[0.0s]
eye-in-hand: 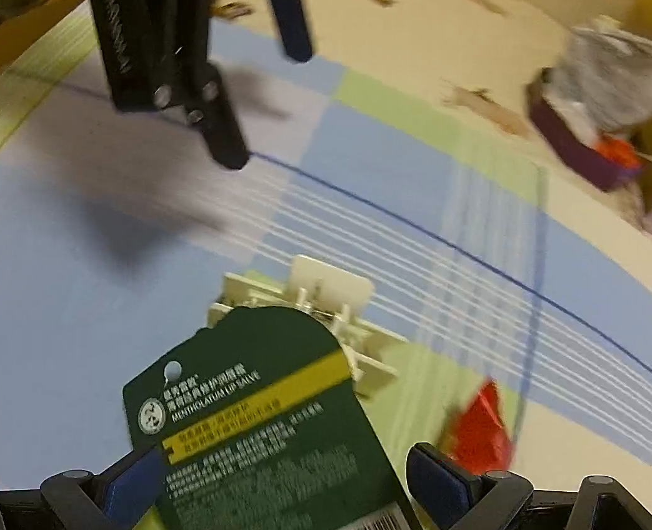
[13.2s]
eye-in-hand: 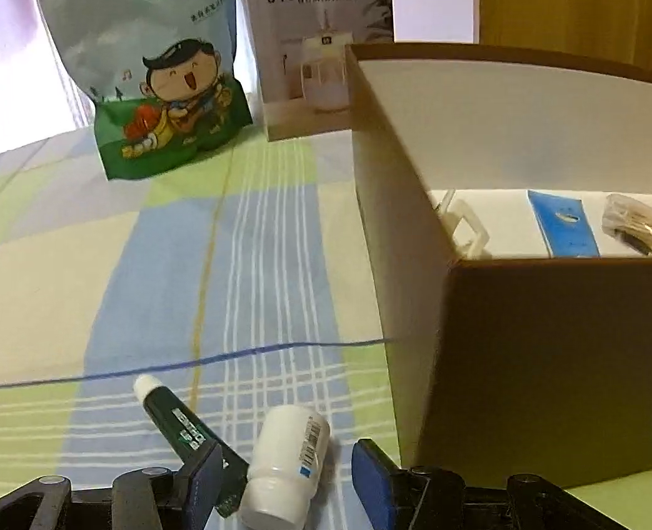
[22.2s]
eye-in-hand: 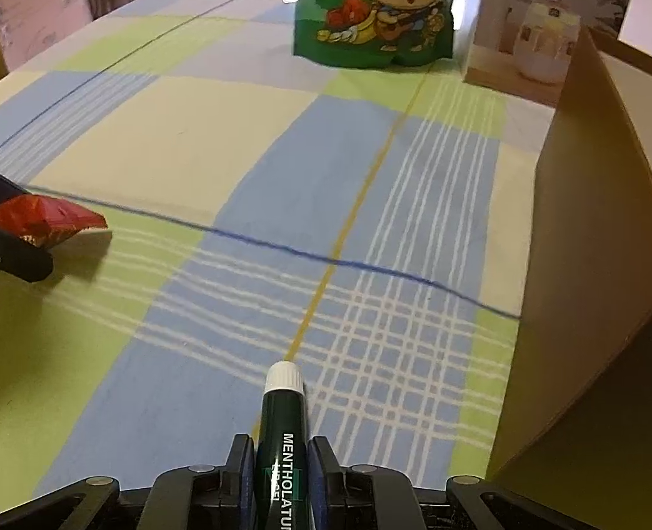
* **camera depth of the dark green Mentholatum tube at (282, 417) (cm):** 13.4
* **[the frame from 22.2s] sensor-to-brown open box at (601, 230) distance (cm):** 12.8
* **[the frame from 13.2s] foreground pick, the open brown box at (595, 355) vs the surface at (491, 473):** open brown box at (595, 355)
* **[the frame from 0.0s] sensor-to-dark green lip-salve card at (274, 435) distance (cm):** 14.4
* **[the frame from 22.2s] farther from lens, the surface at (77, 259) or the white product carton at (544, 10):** white product carton at (544, 10)
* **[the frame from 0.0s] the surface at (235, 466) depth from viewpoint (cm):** 14.1
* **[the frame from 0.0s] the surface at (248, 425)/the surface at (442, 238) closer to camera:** surface at (248, 425)
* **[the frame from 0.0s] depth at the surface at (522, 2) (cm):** 127.9
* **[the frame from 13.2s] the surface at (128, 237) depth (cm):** 32.9
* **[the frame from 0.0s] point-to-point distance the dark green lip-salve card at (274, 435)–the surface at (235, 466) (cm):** 1.7
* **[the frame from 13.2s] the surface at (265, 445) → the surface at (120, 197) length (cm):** 29.9
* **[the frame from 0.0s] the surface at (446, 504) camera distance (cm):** 10.0
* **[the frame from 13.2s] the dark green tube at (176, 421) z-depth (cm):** 18.8
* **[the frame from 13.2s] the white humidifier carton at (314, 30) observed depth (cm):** 38.6
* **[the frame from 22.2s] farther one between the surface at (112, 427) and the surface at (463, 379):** surface at (463, 379)
